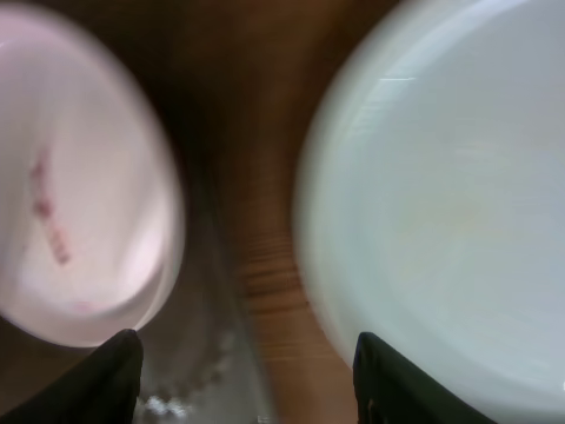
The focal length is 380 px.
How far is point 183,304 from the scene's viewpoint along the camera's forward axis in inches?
8.71

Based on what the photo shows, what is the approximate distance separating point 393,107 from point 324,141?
32 millimetres

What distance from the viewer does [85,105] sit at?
202mm

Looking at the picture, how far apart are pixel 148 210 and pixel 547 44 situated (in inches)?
7.48

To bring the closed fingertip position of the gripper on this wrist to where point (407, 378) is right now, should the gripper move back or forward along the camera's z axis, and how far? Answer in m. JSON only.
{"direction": "back", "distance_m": 0.023}

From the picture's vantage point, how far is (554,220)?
15.5 cm

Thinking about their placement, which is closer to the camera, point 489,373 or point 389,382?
point 389,382

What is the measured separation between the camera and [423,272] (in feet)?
0.570

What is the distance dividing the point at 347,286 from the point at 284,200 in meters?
0.051

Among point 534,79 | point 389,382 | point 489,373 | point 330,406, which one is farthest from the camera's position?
point 330,406

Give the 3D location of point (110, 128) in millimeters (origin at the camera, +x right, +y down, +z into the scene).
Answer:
(-95, -46, 201)

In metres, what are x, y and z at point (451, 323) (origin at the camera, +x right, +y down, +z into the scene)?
(0.073, 0.049, 0.174)

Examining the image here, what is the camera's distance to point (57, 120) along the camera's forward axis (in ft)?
0.689

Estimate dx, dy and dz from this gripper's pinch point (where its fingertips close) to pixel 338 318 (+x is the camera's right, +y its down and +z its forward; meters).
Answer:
(0.036, 0.017, 0.094)

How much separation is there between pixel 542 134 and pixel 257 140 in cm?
11.5

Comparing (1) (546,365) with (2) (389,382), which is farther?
(1) (546,365)

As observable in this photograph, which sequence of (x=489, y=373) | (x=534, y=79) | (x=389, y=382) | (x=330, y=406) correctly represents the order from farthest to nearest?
(x=330, y=406)
(x=489, y=373)
(x=534, y=79)
(x=389, y=382)

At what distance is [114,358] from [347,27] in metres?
0.155

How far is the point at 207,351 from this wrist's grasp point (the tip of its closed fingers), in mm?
140

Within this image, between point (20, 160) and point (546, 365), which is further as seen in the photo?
point (20, 160)

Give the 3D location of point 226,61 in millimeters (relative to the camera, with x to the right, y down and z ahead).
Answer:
(-28, -74, 185)

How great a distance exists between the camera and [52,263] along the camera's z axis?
9.64 inches

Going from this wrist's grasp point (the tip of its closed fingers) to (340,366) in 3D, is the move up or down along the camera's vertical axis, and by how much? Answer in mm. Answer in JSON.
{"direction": "down", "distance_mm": 44}

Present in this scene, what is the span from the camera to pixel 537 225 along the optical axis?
0.517ft

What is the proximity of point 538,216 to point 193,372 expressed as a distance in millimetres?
194

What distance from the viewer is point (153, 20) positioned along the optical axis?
0.193 metres

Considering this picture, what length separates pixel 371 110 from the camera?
0.166 meters
